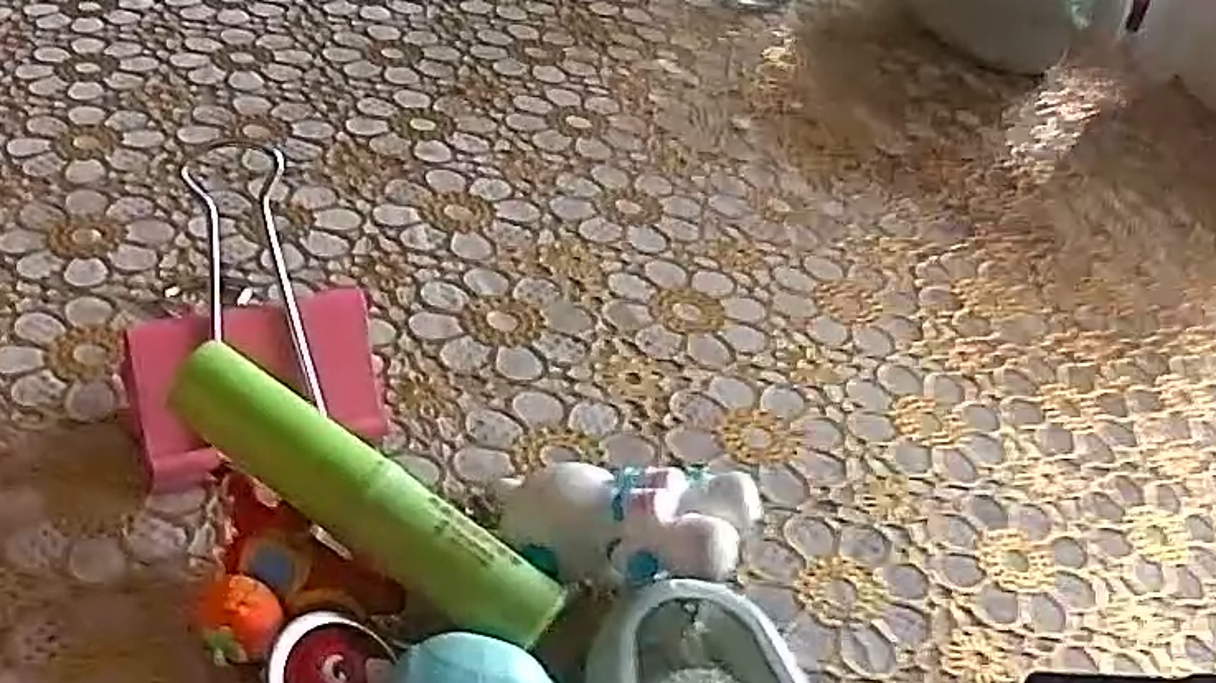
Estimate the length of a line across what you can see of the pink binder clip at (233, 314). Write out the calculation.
Actual size ≈ 4.7 cm
Edge pixels: (124, 341), (350, 287)
Size in the image = √((350 − 124)² + (341 − 287)²) = 232 px
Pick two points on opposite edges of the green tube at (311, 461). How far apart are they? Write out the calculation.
Actual size ≈ 7.9 cm
Edge pixels: (178, 366), (544, 629)
Size in the image = √((544 − 178)² + (629 − 366)²) = 451 px
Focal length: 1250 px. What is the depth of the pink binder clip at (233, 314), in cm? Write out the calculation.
Distance = focal length × actual size ÷ size in the image = 1250 × 4.7 ÷ 232 = 25.3 cm
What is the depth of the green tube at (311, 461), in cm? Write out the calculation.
Distance = focal length × actual size ÷ size in the image = 1250 × 7.9 ÷ 451 = 21.9 cm
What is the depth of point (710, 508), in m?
0.215
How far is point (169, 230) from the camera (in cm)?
30.3
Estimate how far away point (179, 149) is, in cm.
32.9
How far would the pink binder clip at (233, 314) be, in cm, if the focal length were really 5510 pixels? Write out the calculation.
Distance = focal length × actual size ÷ size in the image = 5510 × 4.7 ÷ 232 = 111.6 cm
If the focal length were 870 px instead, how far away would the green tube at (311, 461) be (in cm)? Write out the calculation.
Distance = focal length × actual size ÷ size in the image = 870 × 7.9 ÷ 451 = 15.2 cm
